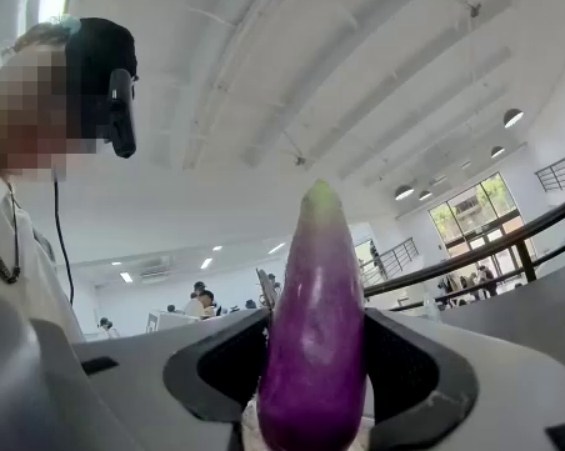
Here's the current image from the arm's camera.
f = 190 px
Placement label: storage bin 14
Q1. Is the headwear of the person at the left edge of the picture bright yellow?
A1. No, the headwear of that person is black.

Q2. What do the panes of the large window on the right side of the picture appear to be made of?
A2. The panes appear to be made of glass.

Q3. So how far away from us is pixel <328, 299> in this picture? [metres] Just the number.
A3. 0.08

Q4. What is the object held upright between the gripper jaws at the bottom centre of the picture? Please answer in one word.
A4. Eggplant

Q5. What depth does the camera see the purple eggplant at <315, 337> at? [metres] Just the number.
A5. 0.07

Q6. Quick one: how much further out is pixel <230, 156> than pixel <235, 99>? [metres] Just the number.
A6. 0.98

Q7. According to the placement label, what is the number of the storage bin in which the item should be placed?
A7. Storage bin 14

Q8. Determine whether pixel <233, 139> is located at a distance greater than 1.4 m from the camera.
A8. Yes.

